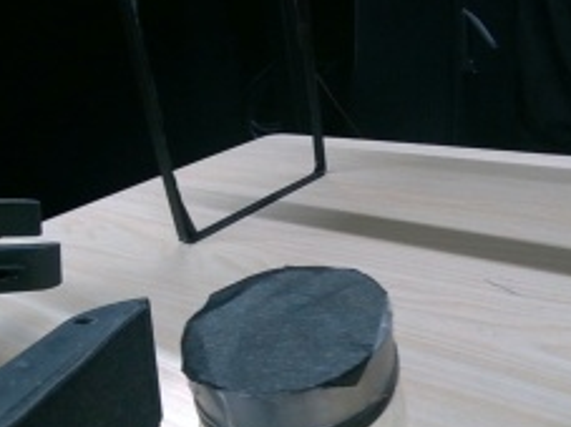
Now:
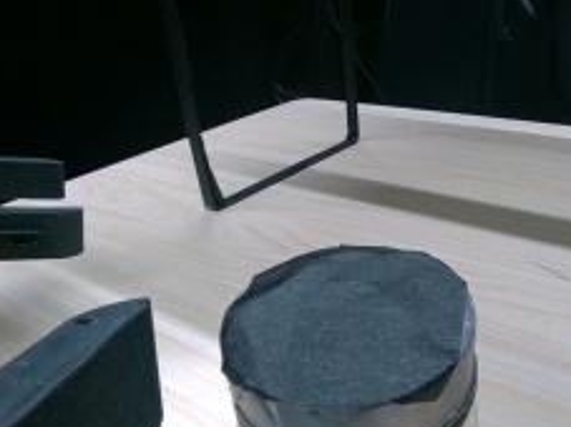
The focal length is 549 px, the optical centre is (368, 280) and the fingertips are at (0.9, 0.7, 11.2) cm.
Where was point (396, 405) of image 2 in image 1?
[321, 389]
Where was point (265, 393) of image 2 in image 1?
[215, 384]
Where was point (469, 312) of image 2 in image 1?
[386, 316]
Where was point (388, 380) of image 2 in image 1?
[316, 370]
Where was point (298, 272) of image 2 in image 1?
[247, 289]
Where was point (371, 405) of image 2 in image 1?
[300, 390]
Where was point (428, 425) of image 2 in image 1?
[352, 407]
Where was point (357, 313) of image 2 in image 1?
[293, 319]
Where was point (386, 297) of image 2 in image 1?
[319, 306]
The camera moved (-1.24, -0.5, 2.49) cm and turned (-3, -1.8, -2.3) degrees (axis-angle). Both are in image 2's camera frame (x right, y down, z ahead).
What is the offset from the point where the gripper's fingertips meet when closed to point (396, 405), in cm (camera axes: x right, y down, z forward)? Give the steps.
In image 1: (321, 389)
Lens distortion: small
Corrected for the turn = (321, 389) rotated by (3, 1.8, 2.3) degrees = (335, 358)
Disparity in x = 335 - 396 = -61 px
Pixels from centre = 335 - 368 = -33 px
Depth = (focal length × move right - pixels from centre × move ahead) / disparity = (549 × (-1.24) - (-33) × 2.49) / (-61) = (-680.76 - (-82.17)) / (-61) = -598.59 / (-61) = 9.8 cm
Right of the camera = (x - centre x) × depth / focal length = (396 - 368) × 9.8 / 549 = 0.5 cm
Down from the camera = (y - centre y) × depth / focal length = (405 - 280) × 9.8 / 549 = 2.2 cm
Offset = (right, down, depth) - fingertips = (0.5, 2.2, 9.8) - (0.9, 0.7, 11.2) = (-0.4, 1.5, -1.4) cm
Between the fingers? maybe
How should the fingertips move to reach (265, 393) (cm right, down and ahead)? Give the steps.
In image 1: (215, 384)
Lens distortion: small
Corrected for the turn = (215, 384) rotated by (3, 1.8, 2.3) degrees = (231, 348)
Disparity in y = 348 - 393 = -45 px
Pixels from centre = 348 - 280 = 68 px
Depth = (focal length × move down - pixels from centre × move ahead) / disparity = (549 × (-0.5) - 68 × 2.49) / (-45) = (-274.5 - 169.32) / (-45) = -443.82 / (-45) = 9.9 cm
Right of the camera = (x - centre x) × depth / focal length = (265 - 368) × 9.9 / 549 = -1.9 cm
Down from the camera = (y - centre y) × depth / focal length = (393 - 280) × 9.9 / 549 = 2.0 cm
Offset = (right, down, depth) - fingertips = (-1.9, 2.0, 9.9) - (0.9, 0.7, 11.2) = (-2.8, 1.3, -1.3) cm
Between the fingers? maybe
